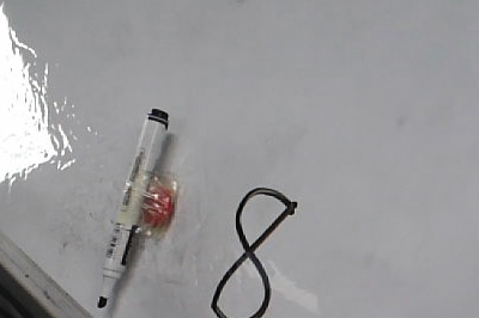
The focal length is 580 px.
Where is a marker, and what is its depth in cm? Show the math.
Pixel: (157, 121)
Opposite edges: (105, 305), (161, 110)
Span in pixels = √((161 − 105)² + (305 − 110)²) = 203 px
Real span ≈ 14.0 cm
Distance from the camera = focal length × real span / span in pixels = 580 × 14.0 / 203 = 40.0 cm
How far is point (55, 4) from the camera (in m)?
0.536
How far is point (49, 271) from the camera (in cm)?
44.8
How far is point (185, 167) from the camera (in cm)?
40.1
